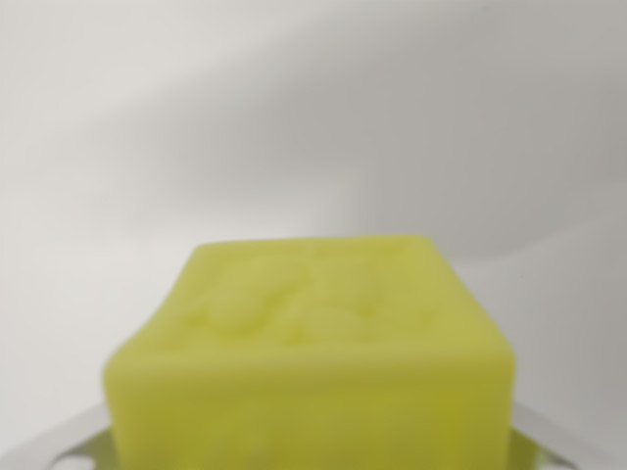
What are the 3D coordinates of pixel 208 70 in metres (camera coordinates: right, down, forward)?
(-0.038, -0.056, 0.169)

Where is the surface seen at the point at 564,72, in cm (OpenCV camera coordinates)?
(8.2, -5.5, 16.8)

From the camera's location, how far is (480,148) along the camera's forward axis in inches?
6.93

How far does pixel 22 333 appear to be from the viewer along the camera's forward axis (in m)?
0.200

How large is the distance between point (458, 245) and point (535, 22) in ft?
0.260

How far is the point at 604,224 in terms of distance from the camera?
184 millimetres

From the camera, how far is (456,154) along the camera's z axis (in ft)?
0.579

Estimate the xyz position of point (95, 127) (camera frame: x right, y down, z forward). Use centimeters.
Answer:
(-7.9, -3.8, 17.5)

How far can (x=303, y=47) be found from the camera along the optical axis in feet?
0.546

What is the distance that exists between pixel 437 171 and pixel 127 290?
0.414ft

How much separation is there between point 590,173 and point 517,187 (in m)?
0.025

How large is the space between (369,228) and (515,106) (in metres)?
0.066

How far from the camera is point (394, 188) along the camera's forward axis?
0.181 meters

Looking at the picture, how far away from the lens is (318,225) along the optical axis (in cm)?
18.5

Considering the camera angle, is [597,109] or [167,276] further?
[167,276]

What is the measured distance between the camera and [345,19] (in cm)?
16.4

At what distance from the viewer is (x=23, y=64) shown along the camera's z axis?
0.169m

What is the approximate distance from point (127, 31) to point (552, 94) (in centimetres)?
14.4

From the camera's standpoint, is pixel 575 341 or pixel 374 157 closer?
pixel 374 157

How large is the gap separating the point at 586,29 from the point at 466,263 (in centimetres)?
8.8

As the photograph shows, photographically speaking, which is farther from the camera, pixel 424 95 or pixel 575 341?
pixel 575 341
